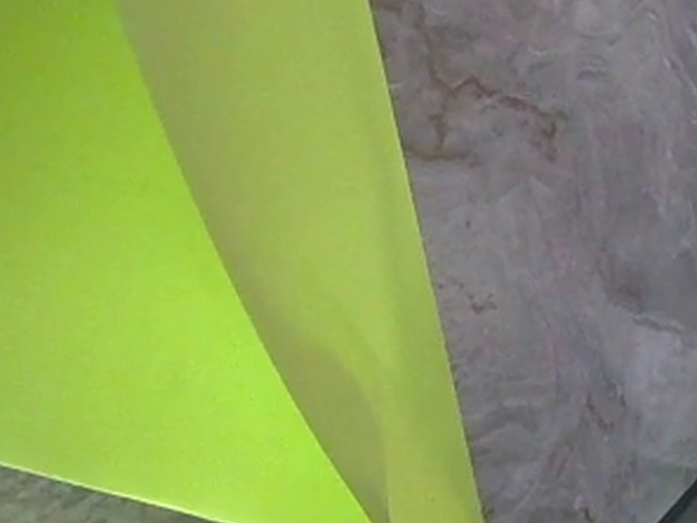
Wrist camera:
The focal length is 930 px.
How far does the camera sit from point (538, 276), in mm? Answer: The camera is 256 millimetres from point (538, 276).
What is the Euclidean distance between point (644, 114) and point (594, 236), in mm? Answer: About 43 millimetres.
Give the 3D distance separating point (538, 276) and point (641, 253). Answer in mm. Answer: Looks like 73 millimetres.
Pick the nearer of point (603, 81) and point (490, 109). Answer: Point (490, 109), by the look of it.
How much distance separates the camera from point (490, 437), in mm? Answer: 257 millimetres or so.
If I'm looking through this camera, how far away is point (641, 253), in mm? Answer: 312 millimetres from the camera.
